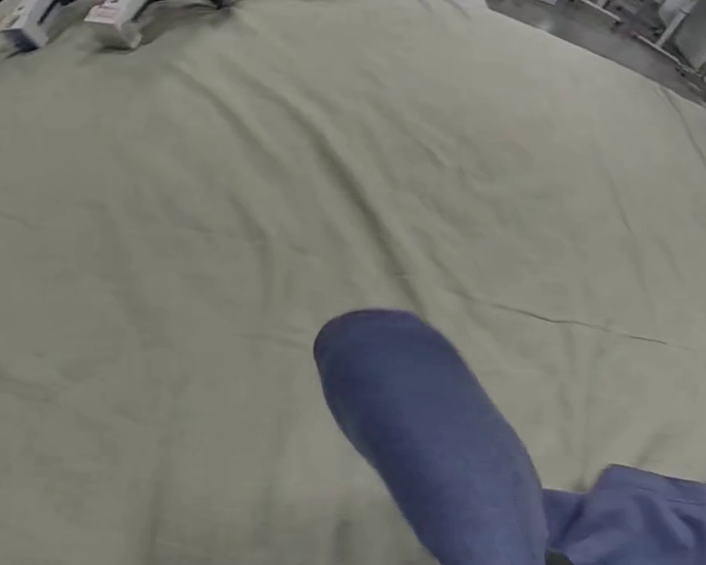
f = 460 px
Need depth of the spot at pixel (166,203) from the camera. Use a full sentence.
The z-distance from the camera to the spot at pixel (166,203) is 37.8cm.

Need depth of the spot at pixel (314,231) from the camera. Use a full sentence.
The z-distance from the camera to the spot at pixel (314,231) is 38.4cm.

Need depth of the spot at pixel (498,165) from the camera. Use a full sentence.
The z-distance from the camera to the spot at pixel (498,165) is 49.4cm.

Need depth of the spot at pixel (182,513) from the camera. Use a full sentence.
The z-distance from the camera to the spot at pixel (182,513) is 23.9cm.

Need depth of the spot at pixel (486,76) from the camera. Use a full sentence.
The z-distance from the camera to the spot at pixel (486,76) is 63.5cm.

Need depth of the spot at pixel (602,454) from the camera. Use a full sentence.
The z-distance from the camera to the spot at pixel (602,454) is 29.5cm.

